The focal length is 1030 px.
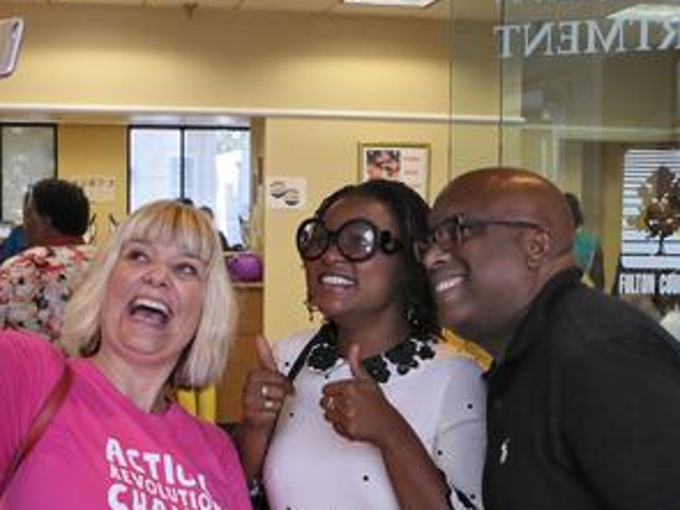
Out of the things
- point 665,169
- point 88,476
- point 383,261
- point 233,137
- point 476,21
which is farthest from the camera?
point 233,137

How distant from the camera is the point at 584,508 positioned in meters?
1.28

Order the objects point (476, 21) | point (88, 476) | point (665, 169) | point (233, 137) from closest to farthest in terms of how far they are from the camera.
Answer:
point (88, 476), point (665, 169), point (476, 21), point (233, 137)

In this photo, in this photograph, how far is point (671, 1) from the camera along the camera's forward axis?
109 inches

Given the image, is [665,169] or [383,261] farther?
[665,169]

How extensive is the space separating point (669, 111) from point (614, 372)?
69.5 inches

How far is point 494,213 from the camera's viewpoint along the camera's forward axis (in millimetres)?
1419

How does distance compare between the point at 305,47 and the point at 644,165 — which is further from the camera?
the point at 305,47

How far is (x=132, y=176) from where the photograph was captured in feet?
36.5

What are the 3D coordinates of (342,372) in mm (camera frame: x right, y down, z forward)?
(3, 185, 1616)

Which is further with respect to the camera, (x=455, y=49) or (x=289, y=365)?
(x=455, y=49)

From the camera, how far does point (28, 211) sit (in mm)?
3498

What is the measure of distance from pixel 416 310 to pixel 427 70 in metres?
6.63

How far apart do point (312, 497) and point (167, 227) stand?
46 cm

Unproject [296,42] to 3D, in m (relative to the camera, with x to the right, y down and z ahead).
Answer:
(-0.34, -1.59, 7.78)

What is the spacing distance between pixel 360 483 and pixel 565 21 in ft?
5.68

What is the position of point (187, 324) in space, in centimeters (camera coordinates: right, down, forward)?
(-21, 10, 144)

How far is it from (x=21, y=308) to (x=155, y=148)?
817 centimetres

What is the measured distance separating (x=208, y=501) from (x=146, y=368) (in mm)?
205

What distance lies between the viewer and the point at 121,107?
24.3 feet

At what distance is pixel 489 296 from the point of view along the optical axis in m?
1.43

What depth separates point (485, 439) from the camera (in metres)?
1.54

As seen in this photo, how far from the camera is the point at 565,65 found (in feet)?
9.41
